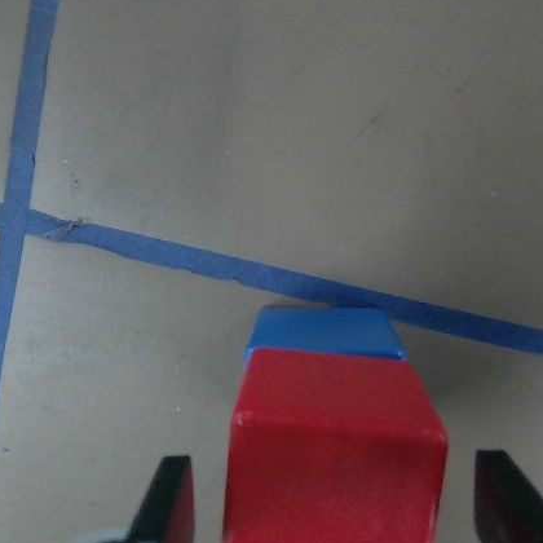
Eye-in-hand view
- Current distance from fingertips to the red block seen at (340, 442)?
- The gap is 3 centimeters.
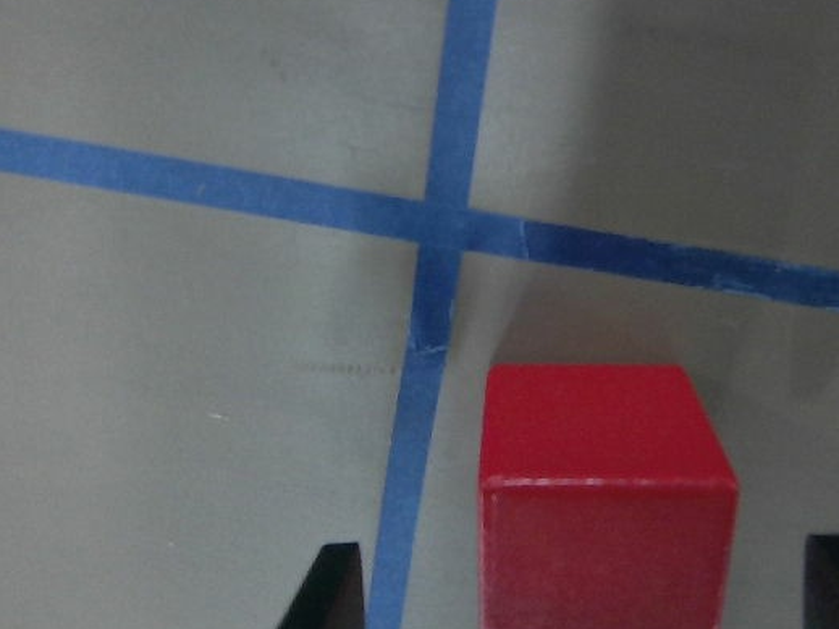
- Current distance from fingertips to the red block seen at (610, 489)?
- The gap is 3 centimeters.
